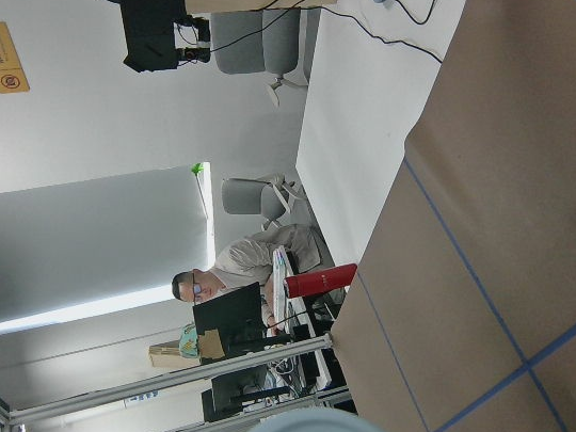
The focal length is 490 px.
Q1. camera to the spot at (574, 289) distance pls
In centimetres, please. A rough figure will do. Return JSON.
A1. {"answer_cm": 57}

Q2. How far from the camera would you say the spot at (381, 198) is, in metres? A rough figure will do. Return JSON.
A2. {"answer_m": 1.24}

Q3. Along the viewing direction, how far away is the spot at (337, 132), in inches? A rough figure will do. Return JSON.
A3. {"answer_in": 57}

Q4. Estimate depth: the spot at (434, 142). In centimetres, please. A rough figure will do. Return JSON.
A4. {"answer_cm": 79}

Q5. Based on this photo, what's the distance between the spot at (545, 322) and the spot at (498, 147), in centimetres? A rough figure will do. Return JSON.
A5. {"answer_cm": 23}

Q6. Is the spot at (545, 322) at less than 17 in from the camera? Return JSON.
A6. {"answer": false}

